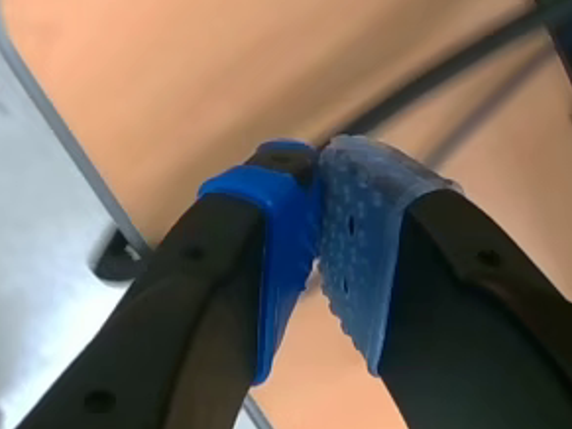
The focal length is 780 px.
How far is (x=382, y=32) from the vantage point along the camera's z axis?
15.13 inches

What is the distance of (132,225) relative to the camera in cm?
40.2

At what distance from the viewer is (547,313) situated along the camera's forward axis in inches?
3.23

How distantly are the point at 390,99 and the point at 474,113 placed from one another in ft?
0.201

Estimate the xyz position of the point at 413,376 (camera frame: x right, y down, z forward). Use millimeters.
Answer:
(17, 21, 106)

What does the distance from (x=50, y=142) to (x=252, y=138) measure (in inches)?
29.43

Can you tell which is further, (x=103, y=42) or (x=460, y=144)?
(x=460, y=144)

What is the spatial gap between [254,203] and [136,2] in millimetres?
281

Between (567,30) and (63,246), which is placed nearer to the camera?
(567,30)

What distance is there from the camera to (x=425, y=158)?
41.3 centimetres

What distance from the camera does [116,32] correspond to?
36.4cm

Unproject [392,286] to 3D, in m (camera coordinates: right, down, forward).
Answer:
(0.015, 0.010, 0.110)

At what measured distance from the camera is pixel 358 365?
454 millimetres

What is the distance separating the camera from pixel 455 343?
9.4cm

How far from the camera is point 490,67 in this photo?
400 millimetres

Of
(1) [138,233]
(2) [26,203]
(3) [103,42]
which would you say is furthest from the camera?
(2) [26,203]

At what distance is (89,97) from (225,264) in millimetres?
303

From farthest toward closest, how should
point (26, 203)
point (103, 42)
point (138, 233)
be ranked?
1. point (26, 203)
2. point (138, 233)
3. point (103, 42)

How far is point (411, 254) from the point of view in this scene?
10.3 cm

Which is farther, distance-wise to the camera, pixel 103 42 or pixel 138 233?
pixel 138 233

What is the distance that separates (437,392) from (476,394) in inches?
0.42

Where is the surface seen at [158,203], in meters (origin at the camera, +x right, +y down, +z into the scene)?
(-0.066, -0.006, 0.399)
